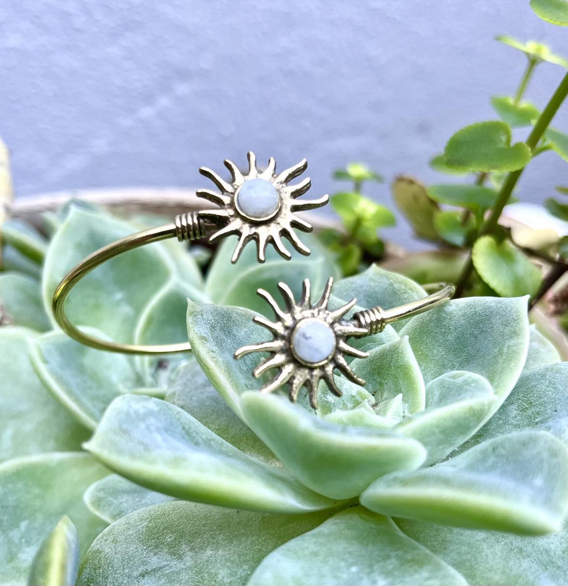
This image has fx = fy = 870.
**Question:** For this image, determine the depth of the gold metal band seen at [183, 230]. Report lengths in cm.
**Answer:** 14.2 centimeters.

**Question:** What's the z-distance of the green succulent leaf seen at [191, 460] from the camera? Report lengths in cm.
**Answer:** 11.4 centimeters.

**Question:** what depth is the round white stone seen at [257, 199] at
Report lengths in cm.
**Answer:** 14.0 centimeters.

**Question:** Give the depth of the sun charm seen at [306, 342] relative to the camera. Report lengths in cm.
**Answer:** 13.4 centimeters.

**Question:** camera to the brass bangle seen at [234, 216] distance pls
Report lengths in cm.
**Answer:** 14.1 centimeters.

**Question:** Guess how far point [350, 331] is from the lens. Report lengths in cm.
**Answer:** 13.8 centimeters.

